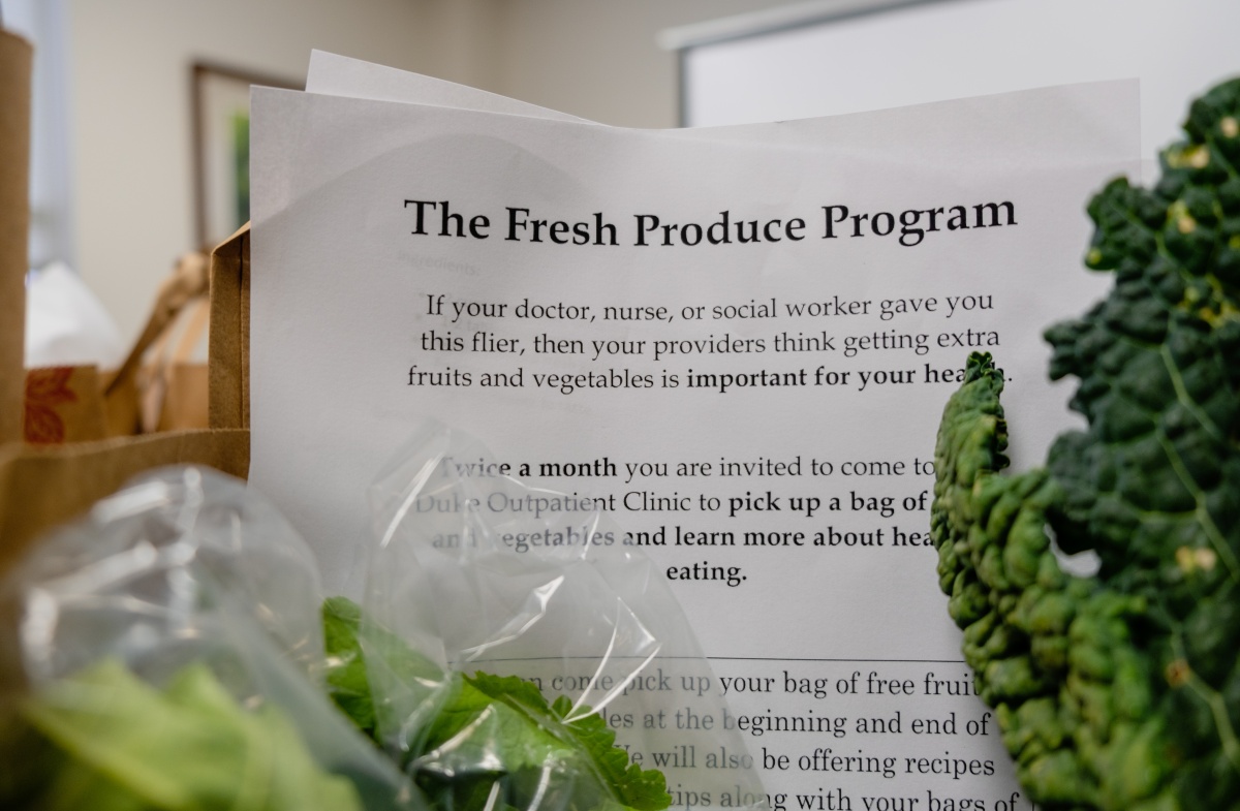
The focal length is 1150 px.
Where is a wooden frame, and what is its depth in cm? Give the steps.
Pixel: (223, 147)
Opposite edges: (213, 246), (228, 67)
Size in the image = √((228 - 213)² + (246 - 67)²) = 180 px
Real size ≈ 42.8 cm
Distance from the camera = focal length × real size / size in the image = 1150 × 42.8 / 180 = 273.4 cm
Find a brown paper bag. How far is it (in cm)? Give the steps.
Pixel: (63, 406)
Opposite edges: (23, 426), (100, 387)
Size in the image = √((100 - 23)² + (426 - 387)²) = 86 px
Real size ≈ 6.9 cm
Distance from the camera = focal length × real size / size in the image = 1150 × 6.9 / 86 = 92.3 cm
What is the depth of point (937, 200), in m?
0.781
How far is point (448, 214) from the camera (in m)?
0.788
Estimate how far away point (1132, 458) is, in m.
0.656
